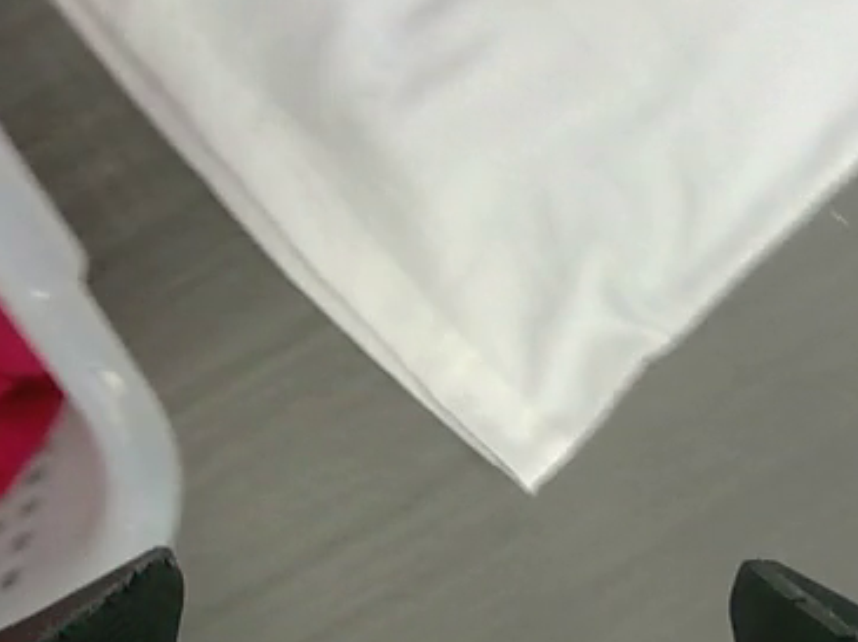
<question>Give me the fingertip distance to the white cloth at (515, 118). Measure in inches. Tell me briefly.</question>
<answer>The straight-line distance between the gripper tips and the white cloth at (515, 118) is 6.6 in.</answer>
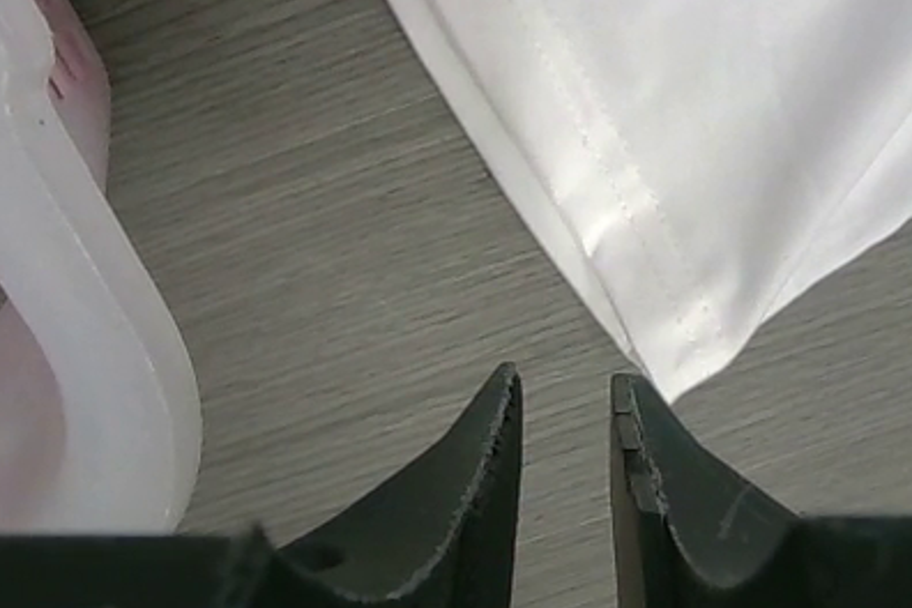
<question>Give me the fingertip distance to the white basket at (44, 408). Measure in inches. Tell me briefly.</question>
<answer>The straight-line distance between the gripper tips and the white basket at (44, 408) is 3.0 in.</answer>
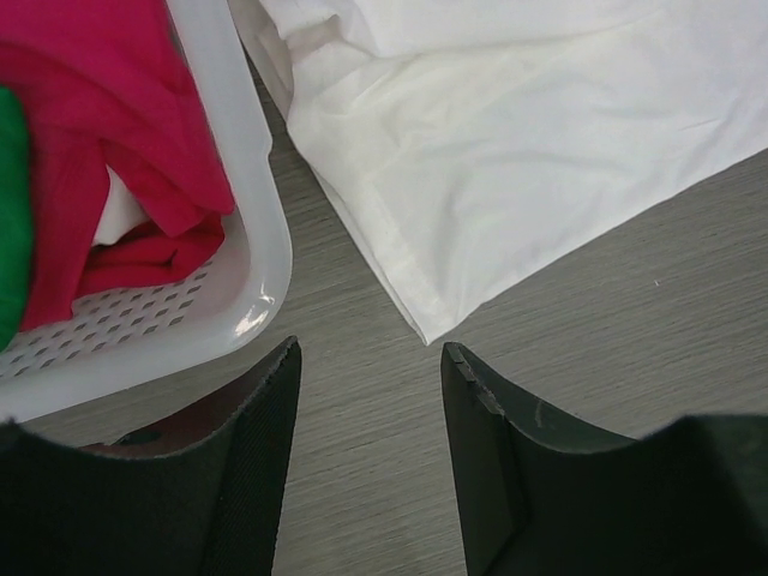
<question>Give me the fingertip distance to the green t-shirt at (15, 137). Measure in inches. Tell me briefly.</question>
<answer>The straight-line distance between the gripper tips and the green t-shirt at (15, 137) is 5.7 in.</answer>
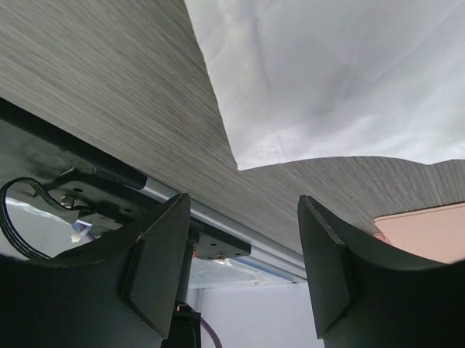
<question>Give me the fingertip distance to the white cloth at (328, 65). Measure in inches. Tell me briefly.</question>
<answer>The straight-line distance between the gripper tips and the white cloth at (328, 65) is 2.9 in.</answer>
